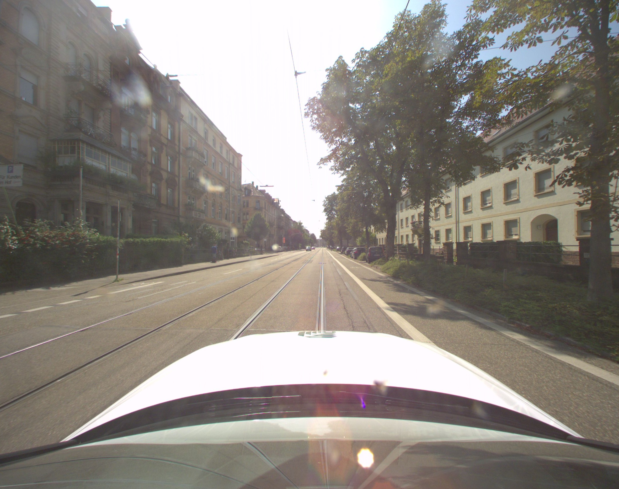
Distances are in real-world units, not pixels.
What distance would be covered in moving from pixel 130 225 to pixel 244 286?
49.5ft

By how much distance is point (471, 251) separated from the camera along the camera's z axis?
14.6 metres

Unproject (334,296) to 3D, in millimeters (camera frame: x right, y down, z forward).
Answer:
(660, 1633, 7210)

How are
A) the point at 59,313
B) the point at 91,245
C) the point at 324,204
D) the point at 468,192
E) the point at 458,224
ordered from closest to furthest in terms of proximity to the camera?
the point at 59,313
the point at 91,245
the point at 468,192
the point at 458,224
the point at 324,204

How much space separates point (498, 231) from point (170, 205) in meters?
33.0

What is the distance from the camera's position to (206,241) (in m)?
27.6

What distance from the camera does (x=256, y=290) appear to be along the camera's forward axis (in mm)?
8149

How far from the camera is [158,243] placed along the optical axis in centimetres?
1557

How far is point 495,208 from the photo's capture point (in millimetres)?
19913

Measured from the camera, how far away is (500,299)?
17.8ft

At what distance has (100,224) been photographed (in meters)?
16.0

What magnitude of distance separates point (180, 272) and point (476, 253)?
17.8 meters

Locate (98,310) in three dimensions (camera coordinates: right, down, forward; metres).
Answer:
(-5.27, 1.63, 5.66)

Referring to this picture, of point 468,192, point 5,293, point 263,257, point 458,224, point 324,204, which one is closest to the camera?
point 5,293

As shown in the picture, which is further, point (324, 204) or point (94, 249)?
point (324, 204)

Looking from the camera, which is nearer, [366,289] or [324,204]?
[366,289]

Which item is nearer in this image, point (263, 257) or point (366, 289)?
point (366, 289)

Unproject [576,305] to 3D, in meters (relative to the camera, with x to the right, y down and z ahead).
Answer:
(4.70, 1.10, 4.14)

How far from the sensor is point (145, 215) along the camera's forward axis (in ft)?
71.4

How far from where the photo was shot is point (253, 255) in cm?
3543

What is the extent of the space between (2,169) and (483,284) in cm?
1614

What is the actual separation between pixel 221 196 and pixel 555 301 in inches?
1629

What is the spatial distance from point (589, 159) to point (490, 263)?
9858 millimetres
